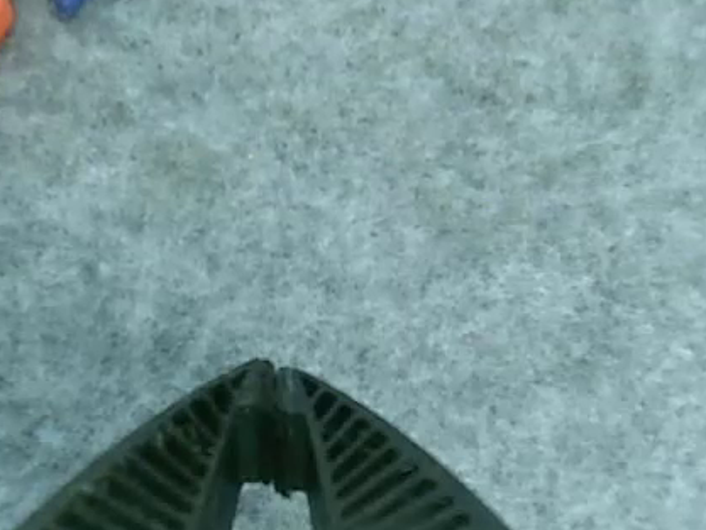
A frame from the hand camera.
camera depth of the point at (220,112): 145 mm.
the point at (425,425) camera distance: 141 mm.
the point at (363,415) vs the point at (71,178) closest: The point at (363,415).
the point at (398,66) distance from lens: 150 mm.
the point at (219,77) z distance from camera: 146 mm.
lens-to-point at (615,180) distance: 152 mm.
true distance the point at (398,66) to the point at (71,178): 66 mm.
